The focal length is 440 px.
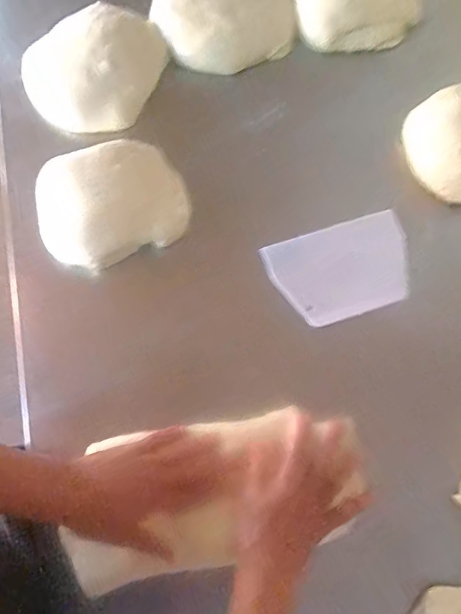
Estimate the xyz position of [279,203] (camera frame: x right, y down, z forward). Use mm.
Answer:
(71, -149, 635)

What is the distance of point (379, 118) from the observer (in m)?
0.64

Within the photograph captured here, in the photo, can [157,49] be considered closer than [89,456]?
No

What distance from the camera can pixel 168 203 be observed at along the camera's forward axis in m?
0.56

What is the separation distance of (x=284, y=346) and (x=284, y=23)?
0.48 m

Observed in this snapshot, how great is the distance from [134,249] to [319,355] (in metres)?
0.34

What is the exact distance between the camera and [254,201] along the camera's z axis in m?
0.63

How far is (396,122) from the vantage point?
63.5cm

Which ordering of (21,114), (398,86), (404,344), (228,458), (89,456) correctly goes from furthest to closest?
(404,344), (398,86), (21,114), (228,458), (89,456)

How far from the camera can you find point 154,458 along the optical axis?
479 mm

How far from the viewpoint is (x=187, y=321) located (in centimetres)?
62.6

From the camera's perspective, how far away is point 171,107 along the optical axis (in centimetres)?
62.5

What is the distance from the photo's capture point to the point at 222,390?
2.167ft

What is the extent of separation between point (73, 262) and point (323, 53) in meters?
0.48

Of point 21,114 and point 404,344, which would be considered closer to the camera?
point 21,114

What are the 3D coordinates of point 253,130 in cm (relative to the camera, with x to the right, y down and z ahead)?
(3.3, -25.2, 63.1)

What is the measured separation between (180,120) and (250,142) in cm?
10.4

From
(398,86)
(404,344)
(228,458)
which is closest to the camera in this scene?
(228,458)

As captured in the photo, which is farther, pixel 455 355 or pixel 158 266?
pixel 455 355

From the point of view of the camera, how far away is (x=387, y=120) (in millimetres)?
636

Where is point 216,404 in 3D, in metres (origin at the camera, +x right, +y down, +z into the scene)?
(-0.020, 0.145, 0.662)

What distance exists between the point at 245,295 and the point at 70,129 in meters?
0.33

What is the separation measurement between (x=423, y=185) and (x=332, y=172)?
0.415 feet
